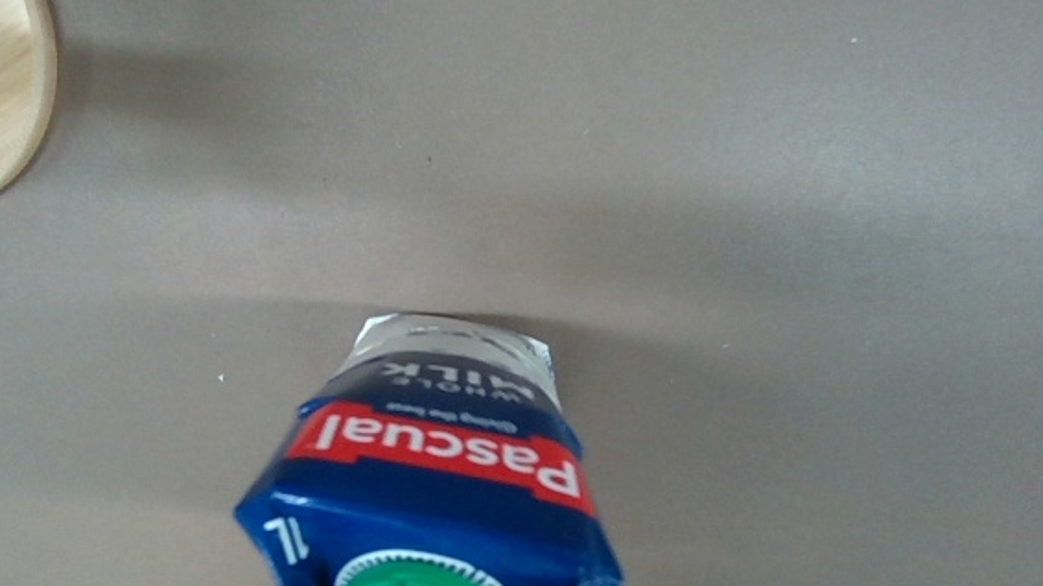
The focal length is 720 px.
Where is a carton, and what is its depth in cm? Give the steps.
Pixel: (437, 502)
Endpoints: (277, 581), (615, 561)
Span in the image = √((615 - 277)² + (581 - 561)²) = 339 px
Real span ≈ 5.7 cm
Depth = focal length × real span / span in the image = 720 × 5.7 / 339 = 12.1 cm
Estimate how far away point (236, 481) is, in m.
0.316
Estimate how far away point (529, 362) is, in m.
0.229
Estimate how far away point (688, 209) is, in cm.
27.9
